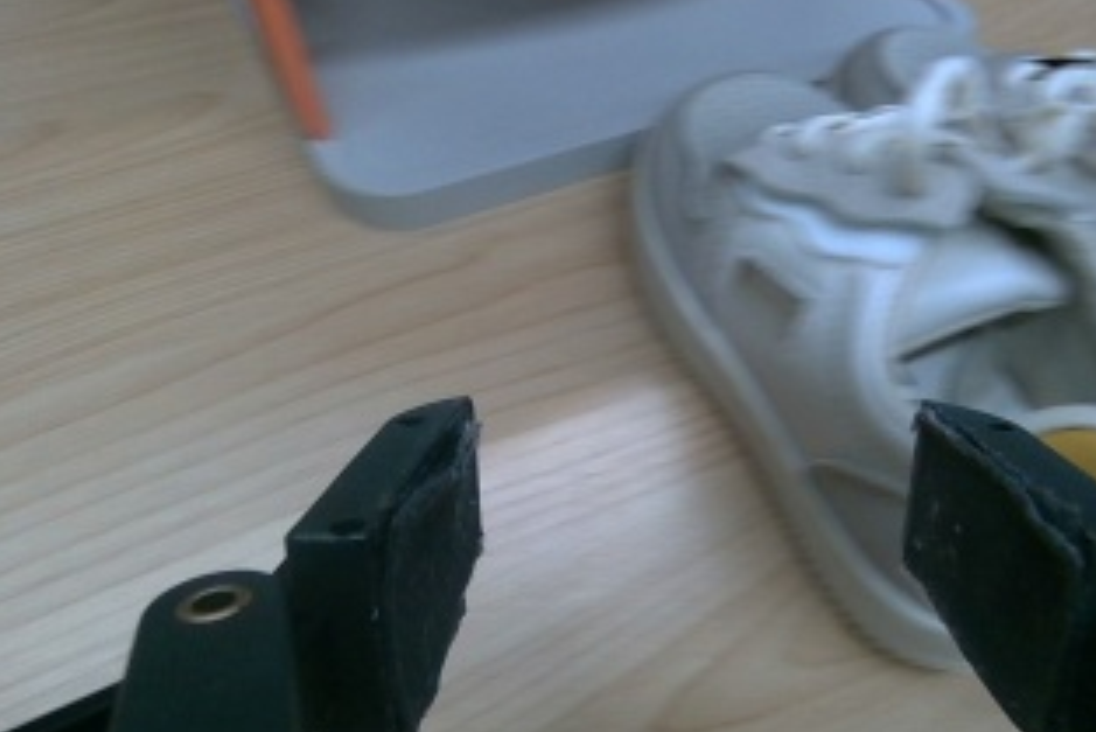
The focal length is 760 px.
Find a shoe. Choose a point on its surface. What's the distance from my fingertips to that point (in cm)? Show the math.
Where the fingertips would meet: pixel (688, 460), depth ≈ 11.4 cm
Shoe: pixel (873, 278), depth ≈ 13.6 cm
Ahead = object depth − fingertip depth = 13.6 − 11.4 = 2.2 cm
Right of the fingertips ≈ 3.5 cm
Down from the fingertips ≈ -3.1 cm
Straight-line distance = √(ahead² + right² + down²) = √(2.2² + 3.5² + (-3.1)²) = 5.2 cm
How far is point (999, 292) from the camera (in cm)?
14.6
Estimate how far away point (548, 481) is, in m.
0.175
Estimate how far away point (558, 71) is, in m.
0.244
